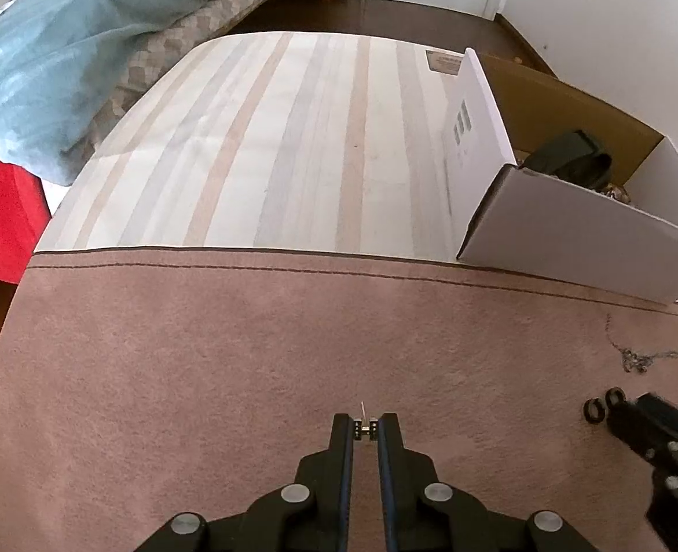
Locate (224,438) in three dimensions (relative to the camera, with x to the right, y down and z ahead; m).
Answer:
(-0.049, 0.065, 0.131)

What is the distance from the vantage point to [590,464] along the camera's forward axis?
0.124m

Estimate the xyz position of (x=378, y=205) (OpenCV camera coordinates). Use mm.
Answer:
(22, -40, 197)

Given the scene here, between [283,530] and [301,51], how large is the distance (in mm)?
370

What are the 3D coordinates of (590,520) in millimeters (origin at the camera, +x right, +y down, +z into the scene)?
(123, 114, 109)

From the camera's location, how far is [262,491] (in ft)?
0.395

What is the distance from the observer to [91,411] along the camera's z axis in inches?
5.19

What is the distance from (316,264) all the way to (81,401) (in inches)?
5.47

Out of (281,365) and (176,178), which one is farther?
(176,178)

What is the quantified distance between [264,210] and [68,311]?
5.03 inches

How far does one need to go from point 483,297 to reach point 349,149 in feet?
0.410

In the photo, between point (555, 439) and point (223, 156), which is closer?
point (555, 439)

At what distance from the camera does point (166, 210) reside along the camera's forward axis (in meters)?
0.193

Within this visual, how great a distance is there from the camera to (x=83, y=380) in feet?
0.456

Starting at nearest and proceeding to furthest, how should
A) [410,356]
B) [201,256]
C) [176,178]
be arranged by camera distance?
[410,356], [201,256], [176,178]

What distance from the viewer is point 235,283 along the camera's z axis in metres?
0.168

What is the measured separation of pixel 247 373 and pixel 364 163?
0.467 feet

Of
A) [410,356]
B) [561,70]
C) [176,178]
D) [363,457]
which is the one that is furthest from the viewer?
[561,70]

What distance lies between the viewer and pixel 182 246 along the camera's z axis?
179 millimetres

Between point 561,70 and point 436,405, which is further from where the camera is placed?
point 561,70

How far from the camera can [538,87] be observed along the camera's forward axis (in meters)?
0.185

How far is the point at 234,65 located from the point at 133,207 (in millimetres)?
187

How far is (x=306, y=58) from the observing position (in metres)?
0.294
